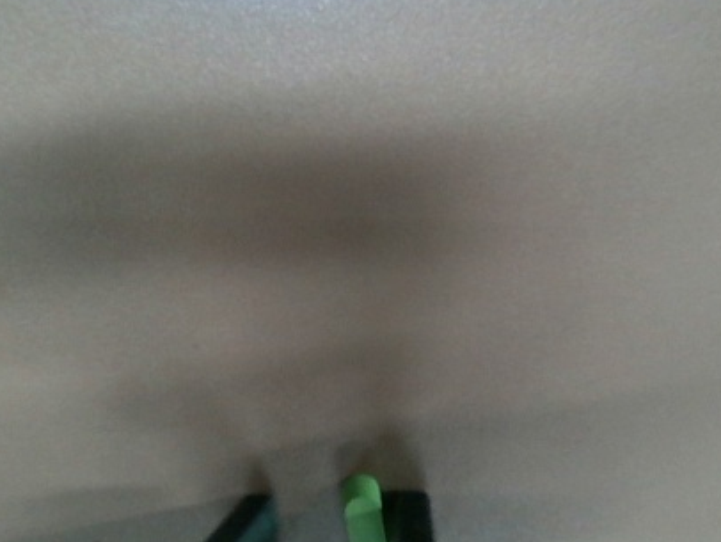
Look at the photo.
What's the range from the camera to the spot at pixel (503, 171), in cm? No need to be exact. The estimated depth of the spot at pixel (503, 171) from the camera is 13 cm.
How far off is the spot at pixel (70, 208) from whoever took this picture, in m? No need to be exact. The range from the camera to the spot at pixel (70, 208) is 0.13 m.
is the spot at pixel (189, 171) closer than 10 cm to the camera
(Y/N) N
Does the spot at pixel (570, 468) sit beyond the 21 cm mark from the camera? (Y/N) N
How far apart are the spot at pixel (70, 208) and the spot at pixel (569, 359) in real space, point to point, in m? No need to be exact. The spot at pixel (70, 208) and the spot at pixel (569, 359) are 0.10 m apart.
